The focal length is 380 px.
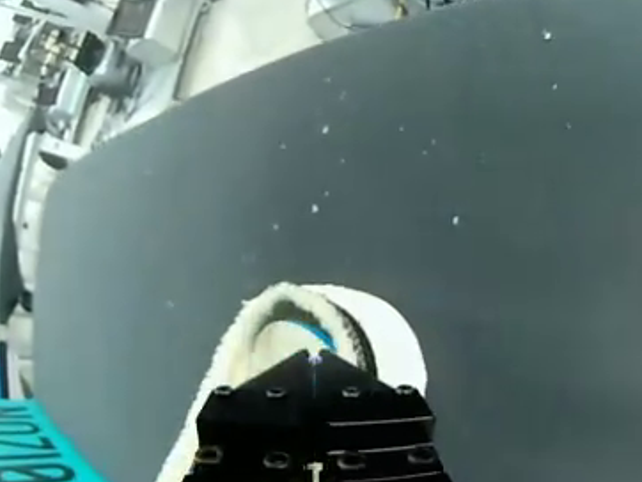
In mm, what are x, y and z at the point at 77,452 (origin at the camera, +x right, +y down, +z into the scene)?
(-283, 255, 320)

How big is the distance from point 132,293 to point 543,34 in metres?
0.33

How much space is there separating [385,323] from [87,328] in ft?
1.07

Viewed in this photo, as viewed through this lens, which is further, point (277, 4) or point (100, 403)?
point (277, 4)

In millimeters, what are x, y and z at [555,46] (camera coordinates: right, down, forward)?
(109, -87, 130)

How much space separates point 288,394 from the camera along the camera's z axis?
0.283 feet

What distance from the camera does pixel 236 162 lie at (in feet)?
0.76

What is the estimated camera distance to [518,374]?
0.12m

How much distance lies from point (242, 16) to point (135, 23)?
52.2cm

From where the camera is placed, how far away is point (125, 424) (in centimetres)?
26.6

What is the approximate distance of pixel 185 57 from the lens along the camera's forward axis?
1.61 metres

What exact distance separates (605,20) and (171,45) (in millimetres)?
1854

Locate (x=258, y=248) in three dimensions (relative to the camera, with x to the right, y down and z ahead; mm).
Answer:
(-35, 5, 207)

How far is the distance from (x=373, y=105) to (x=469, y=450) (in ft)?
0.55

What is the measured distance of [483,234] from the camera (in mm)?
142

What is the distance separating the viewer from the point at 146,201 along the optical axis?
0.29 metres

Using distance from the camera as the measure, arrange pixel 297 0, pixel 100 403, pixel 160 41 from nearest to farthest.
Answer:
pixel 100 403
pixel 297 0
pixel 160 41

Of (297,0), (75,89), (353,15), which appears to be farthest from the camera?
(75,89)

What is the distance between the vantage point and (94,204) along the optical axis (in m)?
0.36

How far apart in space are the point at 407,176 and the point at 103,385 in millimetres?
322

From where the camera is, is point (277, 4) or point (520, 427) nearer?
point (520, 427)

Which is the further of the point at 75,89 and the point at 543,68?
the point at 75,89

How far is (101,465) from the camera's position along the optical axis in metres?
0.29
